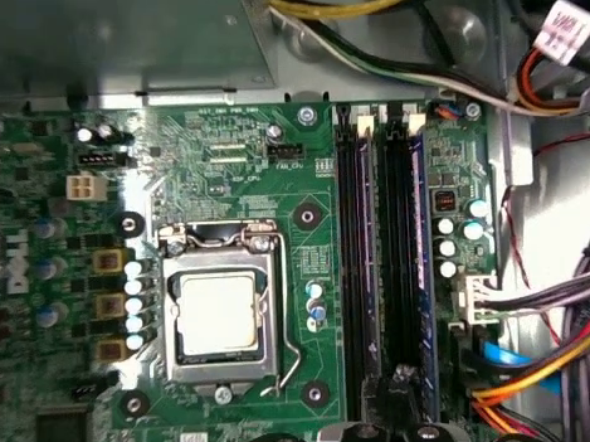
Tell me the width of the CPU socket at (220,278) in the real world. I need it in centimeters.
Around 4.7 cm.
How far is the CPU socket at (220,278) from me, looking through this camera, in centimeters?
Around 20.6 cm.
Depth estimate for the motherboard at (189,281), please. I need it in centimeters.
Around 20.5 cm.
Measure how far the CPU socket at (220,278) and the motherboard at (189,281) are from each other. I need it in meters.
Around 0.013 m.
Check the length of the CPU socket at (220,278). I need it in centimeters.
Around 6.6 cm.
